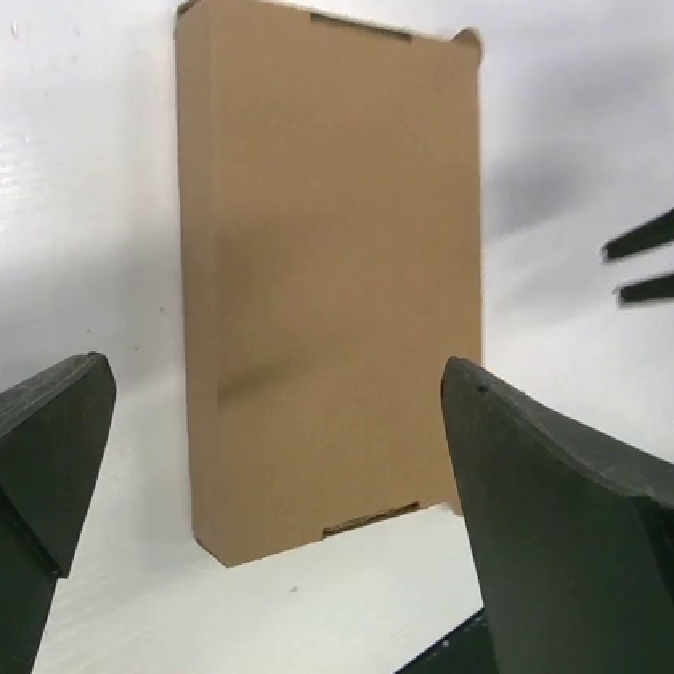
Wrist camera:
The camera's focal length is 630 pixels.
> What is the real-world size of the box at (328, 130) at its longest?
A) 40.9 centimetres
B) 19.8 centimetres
B
